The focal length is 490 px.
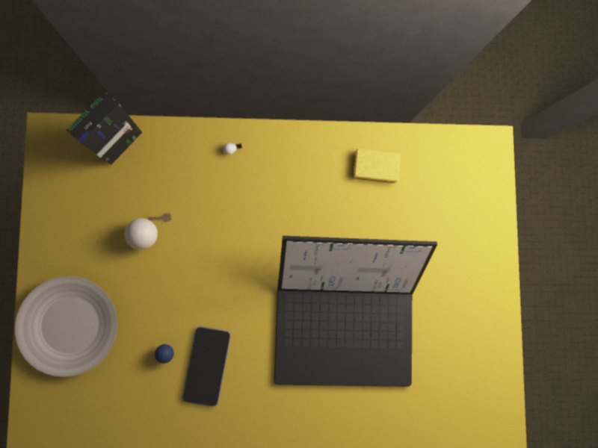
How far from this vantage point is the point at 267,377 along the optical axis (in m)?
1.052

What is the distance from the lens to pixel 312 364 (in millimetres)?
1051

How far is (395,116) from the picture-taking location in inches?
75.38

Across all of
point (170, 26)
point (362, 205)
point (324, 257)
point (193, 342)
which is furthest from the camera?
point (170, 26)

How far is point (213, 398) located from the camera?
3.381 ft

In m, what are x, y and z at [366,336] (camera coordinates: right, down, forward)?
(0.149, 0.247, 1.066)

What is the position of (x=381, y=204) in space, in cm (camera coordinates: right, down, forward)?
(18.9, -4.5, 111.2)

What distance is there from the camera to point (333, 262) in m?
0.982

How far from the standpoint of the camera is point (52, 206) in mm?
1052

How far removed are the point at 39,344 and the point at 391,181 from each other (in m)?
0.832

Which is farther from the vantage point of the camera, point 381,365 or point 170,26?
point 170,26

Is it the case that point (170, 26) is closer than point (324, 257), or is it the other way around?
point (324, 257)

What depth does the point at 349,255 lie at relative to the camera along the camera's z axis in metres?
0.965

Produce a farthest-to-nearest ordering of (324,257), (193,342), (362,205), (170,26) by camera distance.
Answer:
(170,26)
(362,205)
(193,342)
(324,257)

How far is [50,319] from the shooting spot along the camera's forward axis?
1.024 m

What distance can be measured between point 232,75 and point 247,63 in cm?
10.4

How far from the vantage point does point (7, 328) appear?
1872mm

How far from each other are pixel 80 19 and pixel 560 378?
2163 mm

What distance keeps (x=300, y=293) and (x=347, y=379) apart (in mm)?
213

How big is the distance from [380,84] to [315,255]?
2.790ft

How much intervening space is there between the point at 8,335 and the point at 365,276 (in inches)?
61.05

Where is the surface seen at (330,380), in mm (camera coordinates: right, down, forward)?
(67, 339, 1051)
